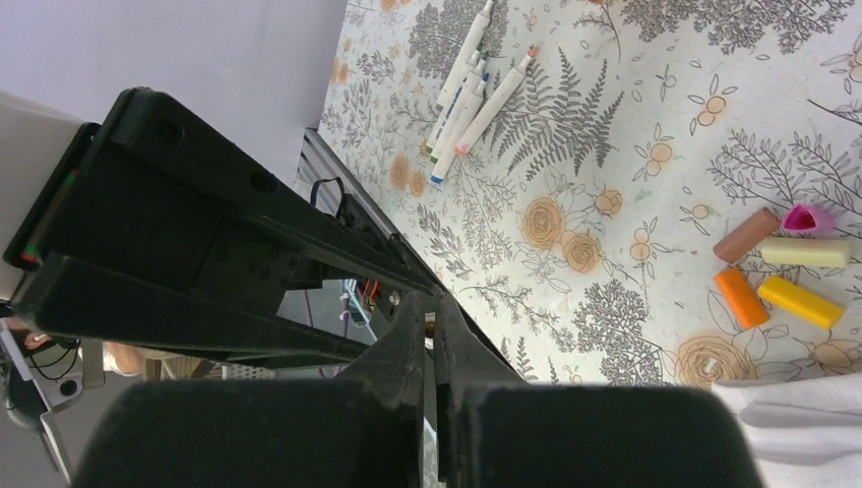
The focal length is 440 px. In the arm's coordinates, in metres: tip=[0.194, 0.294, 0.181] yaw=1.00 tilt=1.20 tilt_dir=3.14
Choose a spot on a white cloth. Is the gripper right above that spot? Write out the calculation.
White cloth: pixel (800, 416)
Going straight down, the gripper lands at: (683, 282)
Gap right in the image: about 0.060 m
Gap up in the image: about -0.055 m
Image right, in the arm's axes = (cos(yaw), sin(yaw)) = (cos(1.00), sin(1.00)) = (0.540, 0.841)
Image up, in the arm's axes = (-sin(yaw), cos(yaw)) = (-0.841, 0.540)
Move = gap right * image right + gap up * image up = 0.060 * (0.540, 0.841) + (-0.055) * (-0.841, 0.540) = (0.079, 0.021) m
Target = tip + move = (0.194, 0.294) + (0.079, 0.021) = (0.273, 0.315) m
Distance to move = sqrt(0.079^2 + 0.021^2) = 0.082 m
Lined up (within 0.02 m)? 0.082 >= 0.02, so no
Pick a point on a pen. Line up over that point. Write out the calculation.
Pen: pixel (515, 75)
Going straight down, the gripper lands at: (683, 282)
Gap right in the image: about -0.117 m
Gap up in the image: about 0.156 m
Image right, in the arm's axes = (cos(yaw), sin(yaw)) = (cos(1.00), sin(1.00)) = (0.540, 0.841)
Image up, in the arm's axes = (-sin(yaw), cos(yaw)) = (-0.841, 0.540)
Move = gap right * image right + gap up * image up = -0.117 * (0.540, 0.841) + 0.156 * (-0.841, 0.540) = (-0.194, -0.014) m
Target = tip + move = (0.194, 0.294) + (-0.194, -0.014) = (0.000, 0.280) m
Distance to move = sqrt((-0.194)^2 + (-0.014)^2) = 0.195 m
Lined up before the move (within 0.02 m)? 0.195 >= 0.02, so no
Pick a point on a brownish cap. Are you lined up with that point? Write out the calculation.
Brownish cap: pixel (761, 224)
Going straight down, the gripper lands at: (683, 282)
Gap right in the image: about 0.041 m
Gap up in the image: about 0.030 m
Image right, in the arm's axes = (cos(yaw), sin(yaw)) = (cos(1.00), sin(1.00)) = (0.540, 0.841)
Image up, in the arm's axes = (-sin(yaw), cos(yaw)) = (-0.841, 0.540)
Move = gap right * image right + gap up * image up = 0.041 * (0.540, 0.841) + 0.030 * (-0.841, 0.540) = (-0.003, 0.051) m
Target = tip + move = (0.194, 0.294) + (-0.003, 0.051) = (0.191, 0.345) m
Distance to move = sqrt((-0.003)^2 + 0.051^2) = 0.051 m
Lined up (within 0.02 m)? 0.051 >= 0.02, so no
